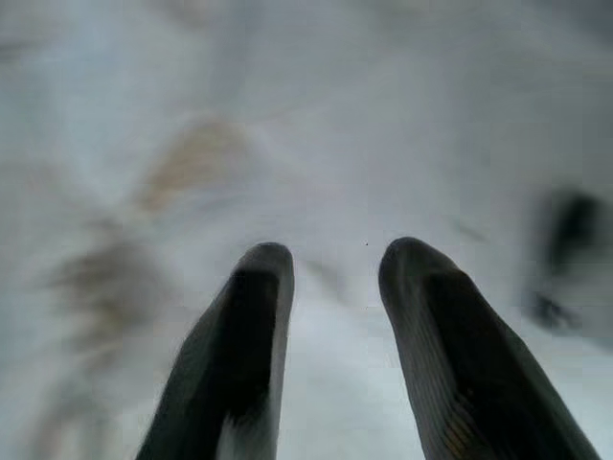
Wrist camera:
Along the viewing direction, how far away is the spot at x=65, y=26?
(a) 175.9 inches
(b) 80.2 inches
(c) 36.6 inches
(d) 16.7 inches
c

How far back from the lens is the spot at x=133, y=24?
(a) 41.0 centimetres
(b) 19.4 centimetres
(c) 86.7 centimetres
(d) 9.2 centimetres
c

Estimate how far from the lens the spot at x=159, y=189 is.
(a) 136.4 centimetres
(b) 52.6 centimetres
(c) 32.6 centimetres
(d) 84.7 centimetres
d

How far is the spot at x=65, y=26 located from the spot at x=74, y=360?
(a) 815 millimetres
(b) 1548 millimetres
a

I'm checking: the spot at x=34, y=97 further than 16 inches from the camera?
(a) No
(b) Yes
b

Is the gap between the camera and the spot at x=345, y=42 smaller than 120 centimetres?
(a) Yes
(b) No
a

